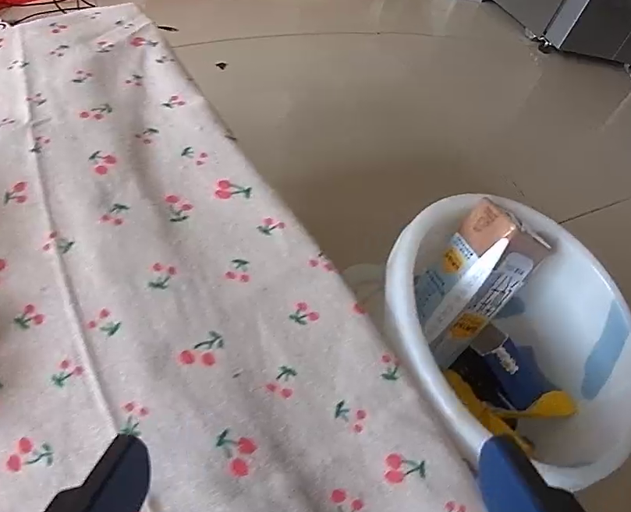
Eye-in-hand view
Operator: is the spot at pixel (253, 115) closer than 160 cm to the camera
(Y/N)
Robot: Y.
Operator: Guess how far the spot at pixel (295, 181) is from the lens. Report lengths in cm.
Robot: About 69.1 cm.
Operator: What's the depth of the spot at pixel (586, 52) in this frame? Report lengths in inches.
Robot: About 52.9 in.
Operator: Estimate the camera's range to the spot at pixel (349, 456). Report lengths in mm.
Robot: About 173 mm.
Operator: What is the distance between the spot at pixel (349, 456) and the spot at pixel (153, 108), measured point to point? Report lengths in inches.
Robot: About 8.4 in.
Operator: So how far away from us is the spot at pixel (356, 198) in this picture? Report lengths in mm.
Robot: About 701 mm.
